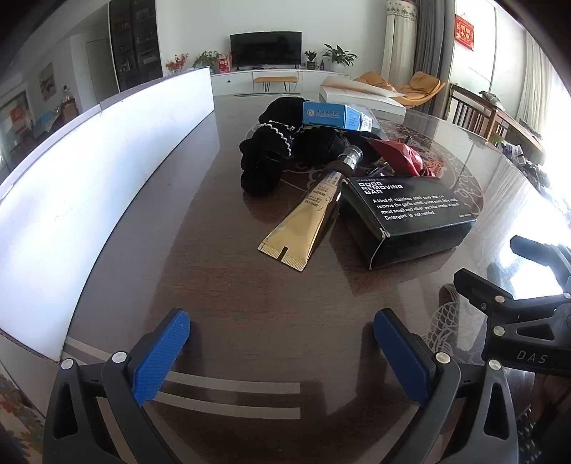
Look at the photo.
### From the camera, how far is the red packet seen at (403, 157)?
about 13.6 centimeters

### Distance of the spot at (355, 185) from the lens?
about 13.3 centimeters

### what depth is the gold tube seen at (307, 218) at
about 14.7 centimeters

